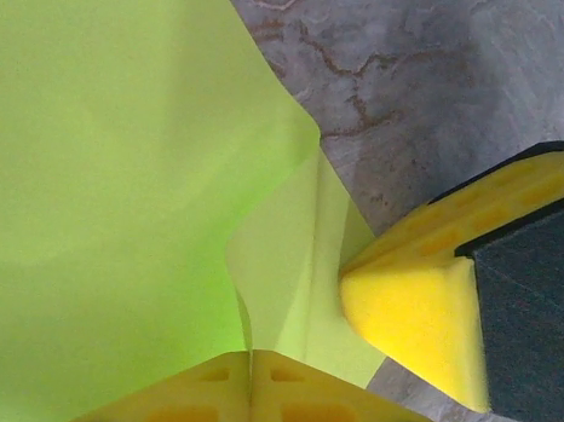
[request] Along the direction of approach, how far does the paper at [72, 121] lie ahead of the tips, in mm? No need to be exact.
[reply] It's 17mm.
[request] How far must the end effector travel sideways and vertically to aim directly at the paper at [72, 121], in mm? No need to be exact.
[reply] Jog 33mm to the left and 47mm up.
